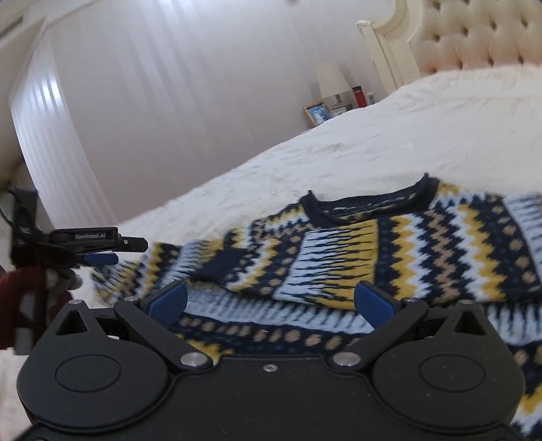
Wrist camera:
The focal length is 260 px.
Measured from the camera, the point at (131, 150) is 119.7 cm away.
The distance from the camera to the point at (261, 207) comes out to 44.0 cm.
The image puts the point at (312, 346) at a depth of 15.9 cm.
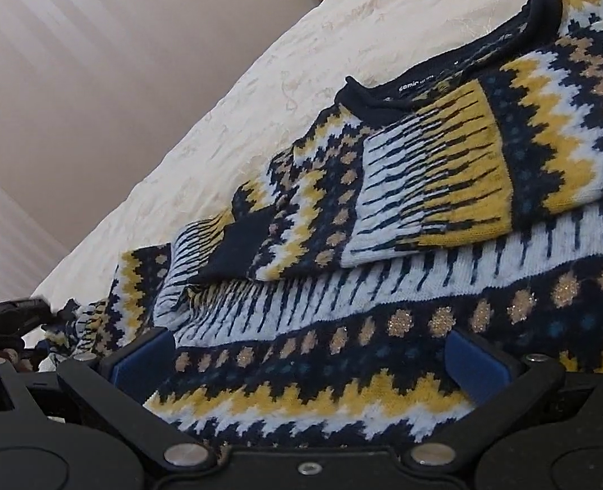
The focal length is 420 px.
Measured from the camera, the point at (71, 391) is 7.5 cm away.
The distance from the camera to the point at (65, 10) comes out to 106.2 cm.
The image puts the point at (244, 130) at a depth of 48.1 cm.
